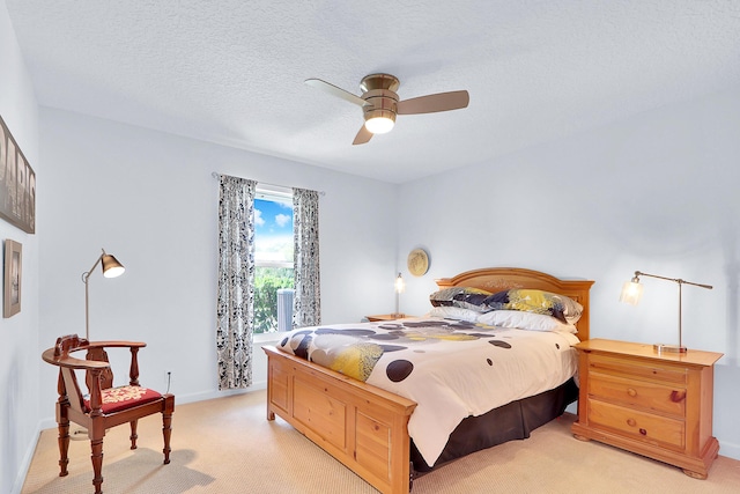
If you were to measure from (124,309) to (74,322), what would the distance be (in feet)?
1.22

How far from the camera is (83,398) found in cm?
244

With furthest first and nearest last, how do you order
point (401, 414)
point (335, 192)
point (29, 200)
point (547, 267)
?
1. point (335, 192)
2. point (547, 267)
3. point (29, 200)
4. point (401, 414)

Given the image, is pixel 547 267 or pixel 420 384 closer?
pixel 420 384

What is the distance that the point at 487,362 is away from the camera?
264cm

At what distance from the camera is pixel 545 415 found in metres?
3.33

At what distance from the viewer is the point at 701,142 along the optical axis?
311 cm

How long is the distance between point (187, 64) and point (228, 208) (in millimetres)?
1797

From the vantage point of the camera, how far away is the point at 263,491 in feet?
7.84

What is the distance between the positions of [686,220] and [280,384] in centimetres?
355

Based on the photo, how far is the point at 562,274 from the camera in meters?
3.97

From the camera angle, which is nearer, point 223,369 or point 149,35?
point 149,35

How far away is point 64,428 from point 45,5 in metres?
2.45

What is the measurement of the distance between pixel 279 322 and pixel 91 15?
11.6 ft

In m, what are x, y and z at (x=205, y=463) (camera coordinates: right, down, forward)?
(-1.12, 1.47, 2.73)

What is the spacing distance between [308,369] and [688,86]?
350 cm

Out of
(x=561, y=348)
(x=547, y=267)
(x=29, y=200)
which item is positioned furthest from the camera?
(x=547, y=267)

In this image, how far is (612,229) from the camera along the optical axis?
3607 mm

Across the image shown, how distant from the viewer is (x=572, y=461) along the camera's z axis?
2779 mm

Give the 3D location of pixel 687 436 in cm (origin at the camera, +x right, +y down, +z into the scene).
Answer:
(208, 124, 263)

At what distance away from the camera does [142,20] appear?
7.20 ft

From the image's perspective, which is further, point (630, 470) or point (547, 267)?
point (547, 267)

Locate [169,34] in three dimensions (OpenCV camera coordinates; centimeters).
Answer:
(-116, -123, 231)
